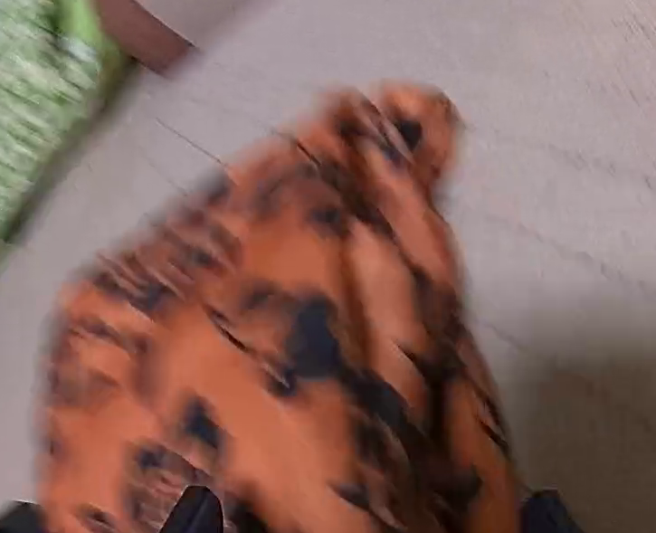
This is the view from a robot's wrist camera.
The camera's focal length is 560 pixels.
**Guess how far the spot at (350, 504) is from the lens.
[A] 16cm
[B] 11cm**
B

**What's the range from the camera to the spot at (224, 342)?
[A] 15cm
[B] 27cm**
A

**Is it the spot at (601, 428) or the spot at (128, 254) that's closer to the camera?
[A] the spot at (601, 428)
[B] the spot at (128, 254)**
A

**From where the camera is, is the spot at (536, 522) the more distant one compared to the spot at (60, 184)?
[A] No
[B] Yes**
A

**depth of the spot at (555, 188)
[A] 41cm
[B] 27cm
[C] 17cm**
C

